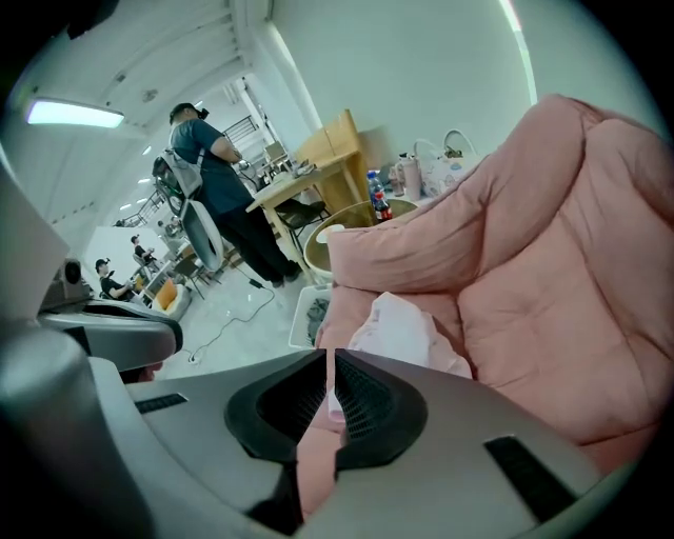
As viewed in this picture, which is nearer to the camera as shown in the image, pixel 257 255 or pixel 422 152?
pixel 422 152

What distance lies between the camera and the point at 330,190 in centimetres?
178.8

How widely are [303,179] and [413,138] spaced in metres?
0.718

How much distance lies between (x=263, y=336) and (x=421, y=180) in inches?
58.93

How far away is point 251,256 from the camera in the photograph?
1.192 m

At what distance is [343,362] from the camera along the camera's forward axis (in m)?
0.094

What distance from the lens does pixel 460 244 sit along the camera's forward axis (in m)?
0.285

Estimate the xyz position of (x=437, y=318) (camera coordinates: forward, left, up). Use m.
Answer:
(0.336, -0.246, -0.117)

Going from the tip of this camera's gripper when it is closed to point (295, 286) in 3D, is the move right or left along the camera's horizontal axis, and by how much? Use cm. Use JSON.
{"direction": "left", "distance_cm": 35.0}

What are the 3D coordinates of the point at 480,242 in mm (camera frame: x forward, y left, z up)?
(271, -315, 59)

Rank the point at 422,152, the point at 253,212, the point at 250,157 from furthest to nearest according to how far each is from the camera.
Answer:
the point at 250,157 → the point at 253,212 → the point at 422,152

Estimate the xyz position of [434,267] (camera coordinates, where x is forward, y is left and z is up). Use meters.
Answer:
(0.324, -0.223, 0.005)

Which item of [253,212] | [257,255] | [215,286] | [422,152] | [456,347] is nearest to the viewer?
[456,347]

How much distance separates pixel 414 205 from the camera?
2.325ft

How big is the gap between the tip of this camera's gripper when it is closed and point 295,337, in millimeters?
759

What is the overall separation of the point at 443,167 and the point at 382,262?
0.616 metres

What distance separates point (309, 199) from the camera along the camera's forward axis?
6.456 ft

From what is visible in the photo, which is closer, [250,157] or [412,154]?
[412,154]

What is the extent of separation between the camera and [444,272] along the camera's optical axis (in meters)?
0.319

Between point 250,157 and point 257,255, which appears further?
point 250,157

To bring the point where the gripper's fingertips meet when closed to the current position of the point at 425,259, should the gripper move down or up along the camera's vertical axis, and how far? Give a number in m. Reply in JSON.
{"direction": "up", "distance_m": 0.077}

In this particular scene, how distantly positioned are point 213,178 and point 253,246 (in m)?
0.562

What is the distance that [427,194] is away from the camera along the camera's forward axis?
0.798 meters

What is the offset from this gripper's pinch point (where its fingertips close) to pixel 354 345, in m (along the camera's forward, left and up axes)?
(0.245, -0.052, -0.126)

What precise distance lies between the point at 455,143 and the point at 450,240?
72.9cm

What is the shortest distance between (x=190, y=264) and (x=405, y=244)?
261.5 centimetres

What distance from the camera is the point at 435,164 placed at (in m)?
0.584
